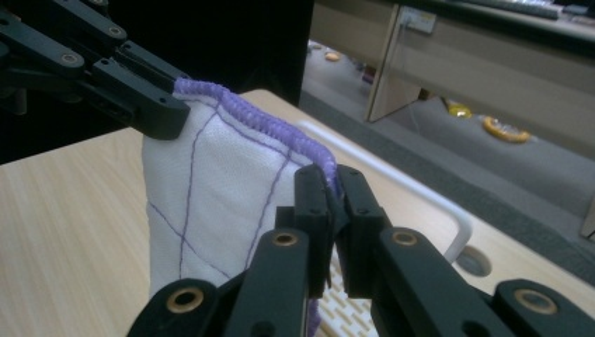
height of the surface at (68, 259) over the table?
~0.0 cm

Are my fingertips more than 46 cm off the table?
no

